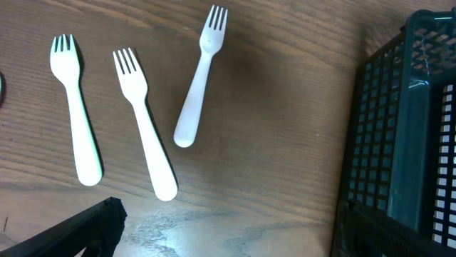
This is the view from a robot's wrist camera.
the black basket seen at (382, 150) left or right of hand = Right.
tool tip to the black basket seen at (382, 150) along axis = 11.0 cm.
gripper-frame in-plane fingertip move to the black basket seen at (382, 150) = Right: 14.0 cm / down: 3.8 cm.
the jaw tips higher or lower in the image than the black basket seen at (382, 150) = Lower.
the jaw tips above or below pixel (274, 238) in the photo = Above.
